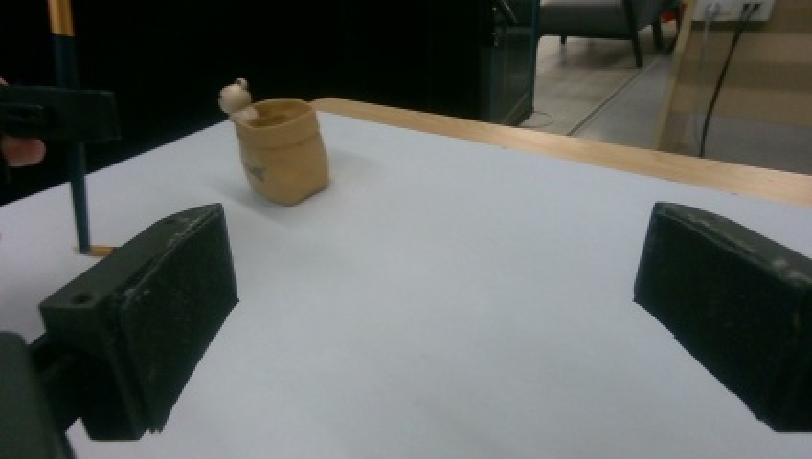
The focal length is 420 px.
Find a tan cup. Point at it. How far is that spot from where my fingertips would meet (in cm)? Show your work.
Where the fingertips would meet: at (438, 253), depth ≈ 11.2 cm
Tan cup: at (282, 153), depth ≈ 35.5 cm
Ahead = object depth − fingertip depth = 35.5 − 11.2 = 24.3 cm
Right of the fingertips ≈ -11.4 cm
Down from the fingertips ≈ -7.1 cm
Distance = √(ahead² + right² + down²) = √(24.3² + (-11.4)² + (-7.1)²) = 27.8 cm
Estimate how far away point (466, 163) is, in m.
0.420
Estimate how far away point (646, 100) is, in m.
2.382
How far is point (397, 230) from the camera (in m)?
0.336
